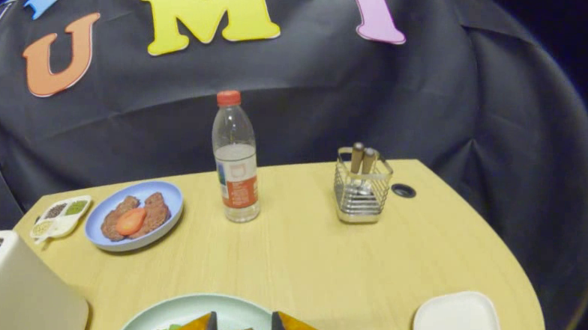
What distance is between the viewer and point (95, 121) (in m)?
0.54

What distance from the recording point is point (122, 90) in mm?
536

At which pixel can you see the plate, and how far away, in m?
[181,307], 0.203 m

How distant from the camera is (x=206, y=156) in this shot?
2.222ft

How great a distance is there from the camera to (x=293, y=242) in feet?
1.13

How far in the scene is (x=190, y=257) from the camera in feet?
0.99

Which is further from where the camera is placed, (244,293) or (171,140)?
(171,140)

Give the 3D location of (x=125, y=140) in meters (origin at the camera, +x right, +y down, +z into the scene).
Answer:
(-0.486, -0.111, 0.591)

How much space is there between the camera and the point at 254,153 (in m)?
0.36

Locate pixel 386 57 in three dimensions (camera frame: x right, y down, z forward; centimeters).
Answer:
(30.4, -39.8, 64.2)

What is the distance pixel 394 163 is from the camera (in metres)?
0.63

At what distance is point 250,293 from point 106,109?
2.257 ft

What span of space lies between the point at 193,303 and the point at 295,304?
122 mm

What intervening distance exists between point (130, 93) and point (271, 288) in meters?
0.67

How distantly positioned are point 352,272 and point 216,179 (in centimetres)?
37.9

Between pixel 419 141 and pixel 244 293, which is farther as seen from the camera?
pixel 419 141

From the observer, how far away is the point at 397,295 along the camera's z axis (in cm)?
24.7

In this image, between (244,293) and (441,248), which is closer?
(244,293)
